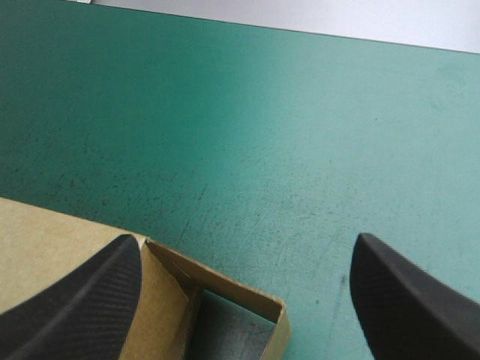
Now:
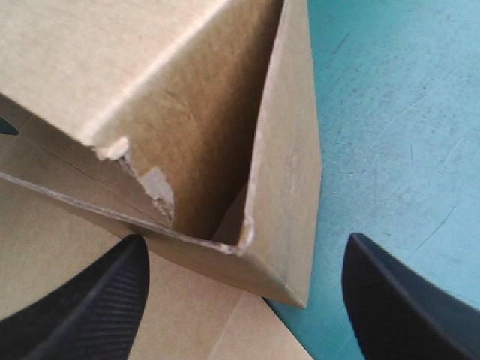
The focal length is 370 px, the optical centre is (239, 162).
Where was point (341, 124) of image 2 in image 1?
[212, 251]
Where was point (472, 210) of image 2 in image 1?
[297, 293]
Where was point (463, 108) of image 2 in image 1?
[281, 225]
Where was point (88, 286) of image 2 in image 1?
on the gripper
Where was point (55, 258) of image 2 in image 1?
out of view
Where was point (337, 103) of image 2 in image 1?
[207, 236]
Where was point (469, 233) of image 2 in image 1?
[297, 309]
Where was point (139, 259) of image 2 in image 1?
on the gripper
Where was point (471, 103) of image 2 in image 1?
[285, 220]
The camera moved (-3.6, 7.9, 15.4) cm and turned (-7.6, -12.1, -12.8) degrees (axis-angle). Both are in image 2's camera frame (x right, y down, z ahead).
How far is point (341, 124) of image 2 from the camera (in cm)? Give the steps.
Match in image 1: (212, 251)
Lens distortion: small
Corrected for the turn = (212, 251) rotated by (7.6, 12.1, 12.8) degrees = (276, 201)
Disparity in y = 201 − 124 = 77 px
Pixels from centre = 201 − 162 = 39 px
Depth = (focal length × move down − pixels from centre × move ahead) ÷ disparity = (370 × 7.9 − 39 × 15.4) ÷ 77 = (2923 − 600.6) ÷ 77 = 2322.4 ÷ 77 = 30.2 cm
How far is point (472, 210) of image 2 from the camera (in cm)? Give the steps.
Match in image 1: (297, 293)
Lens distortion: small
Corrected for the turn = (297, 293) rotated by (7.6, 12.1, 12.8) degrees = (350, 263)
Disparity in x = 350 − 472 = -122 px
Pixels from centre = 350 − 239 = 111 px
Depth = (focal length × move right − pixels from centre × move ahead) ÷ disparity = (370 × (-3.6) − 111 × 15.4) ÷ (-122) = (-1332 − 1709.4) ÷ (-122) = -3041.4 ÷ (-122) = 24.9 cm
